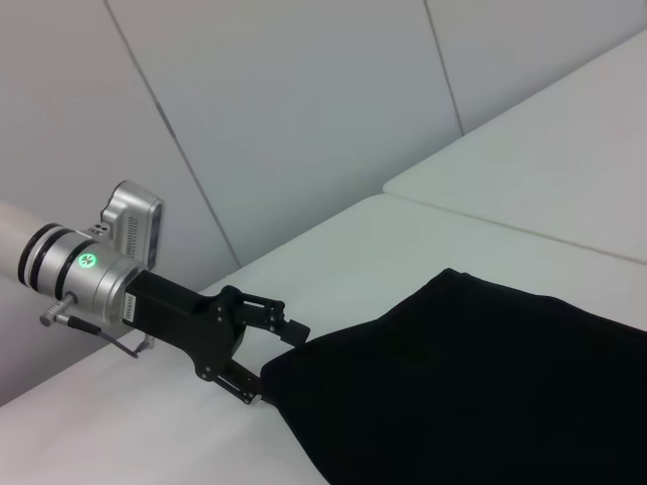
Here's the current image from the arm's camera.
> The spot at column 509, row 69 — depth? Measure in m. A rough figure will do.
0.94m
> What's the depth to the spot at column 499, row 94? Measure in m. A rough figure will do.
0.94m
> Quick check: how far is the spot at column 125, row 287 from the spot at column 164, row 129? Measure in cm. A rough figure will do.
35cm
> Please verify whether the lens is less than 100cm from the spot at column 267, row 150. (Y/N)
Y
